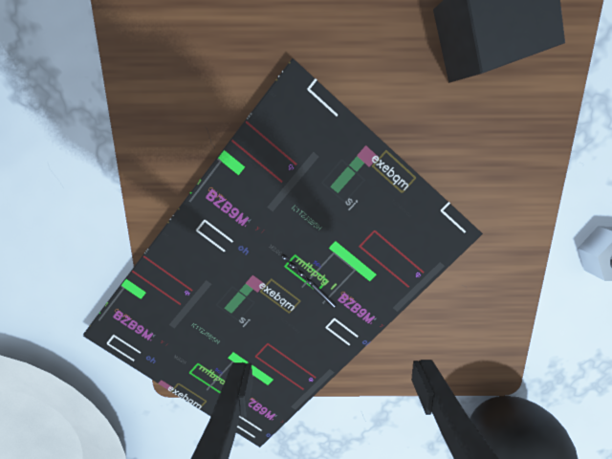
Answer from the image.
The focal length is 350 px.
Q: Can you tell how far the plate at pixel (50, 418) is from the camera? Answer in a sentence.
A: The camera is 270 mm from the plate at pixel (50, 418).
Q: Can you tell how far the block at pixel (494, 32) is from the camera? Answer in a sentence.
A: The camera is 160 mm from the block at pixel (494, 32).
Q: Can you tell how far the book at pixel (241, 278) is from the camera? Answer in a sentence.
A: The camera is 228 mm from the book at pixel (241, 278).
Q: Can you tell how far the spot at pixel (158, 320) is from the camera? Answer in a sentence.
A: The camera is 236 mm from the spot at pixel (158, 320).
